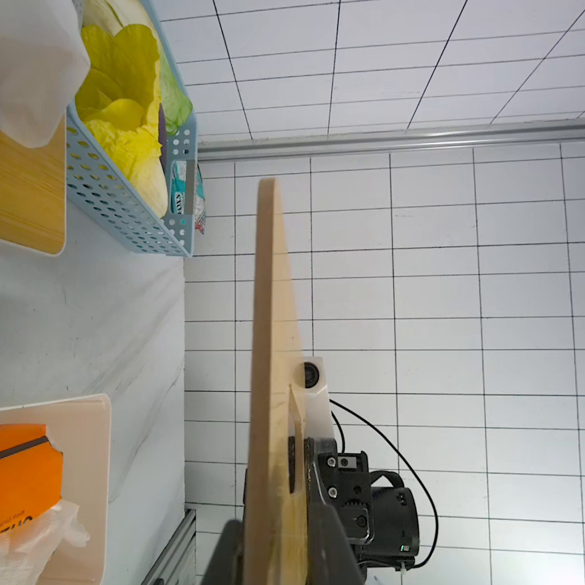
- the lid at (269,327) relative to the jaws, all three axes please
I need it in centimeters.
- 0.3 centimetres to the right, 4.4 centimetres up, 1.9 centimetres forward
